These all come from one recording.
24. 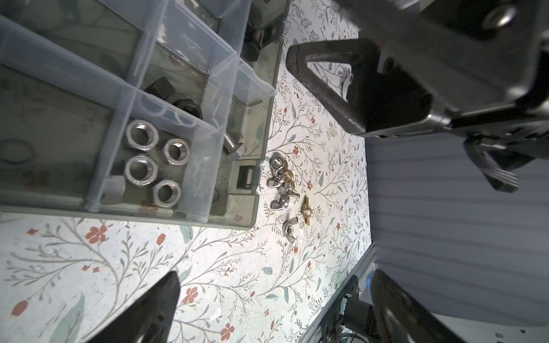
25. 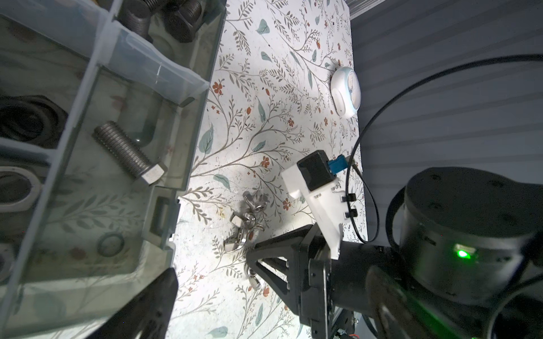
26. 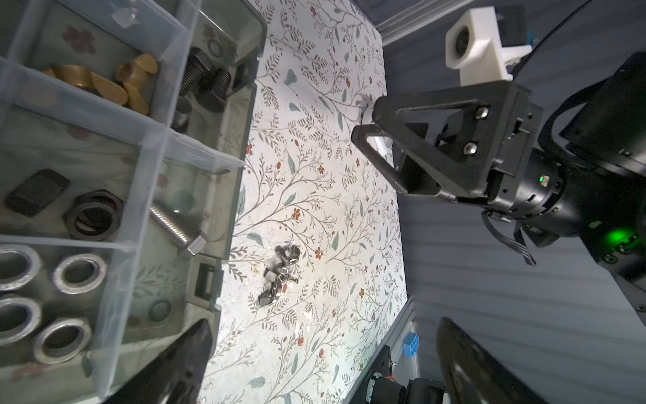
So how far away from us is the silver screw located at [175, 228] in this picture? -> around 7.3 in
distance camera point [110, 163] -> around 6.7 in
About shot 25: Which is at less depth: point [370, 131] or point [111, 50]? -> point [111, 50]
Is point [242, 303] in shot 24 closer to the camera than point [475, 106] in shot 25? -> yes
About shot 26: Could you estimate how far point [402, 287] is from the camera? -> around 25.1 in
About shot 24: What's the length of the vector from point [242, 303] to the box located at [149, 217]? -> around 7.2 in
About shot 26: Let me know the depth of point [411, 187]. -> around 8.9 in
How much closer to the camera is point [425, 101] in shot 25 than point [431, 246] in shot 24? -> 4.1 in
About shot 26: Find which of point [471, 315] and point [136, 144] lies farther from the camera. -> point [471, 315]
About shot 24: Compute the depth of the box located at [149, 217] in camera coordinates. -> around 5.2 in
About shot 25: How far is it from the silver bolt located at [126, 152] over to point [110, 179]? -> around 1.0 in
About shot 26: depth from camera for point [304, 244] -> around 13.2 in
